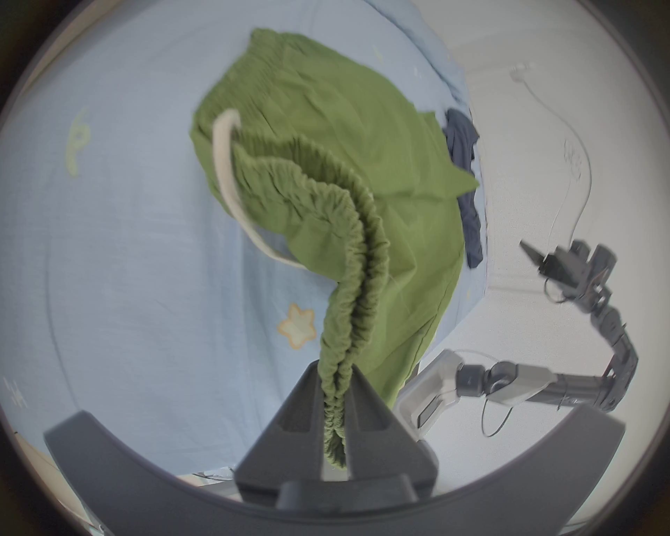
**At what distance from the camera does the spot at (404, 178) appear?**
around 16.4 centimeters

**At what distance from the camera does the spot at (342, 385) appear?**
around 6.8 centimeters

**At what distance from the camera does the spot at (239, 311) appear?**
around 11.3 centimeters

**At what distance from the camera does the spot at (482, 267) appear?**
around 68.5 centimeters

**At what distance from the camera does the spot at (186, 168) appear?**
around 8.4 centimeters

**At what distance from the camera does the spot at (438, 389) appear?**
around 32.6 centimeters

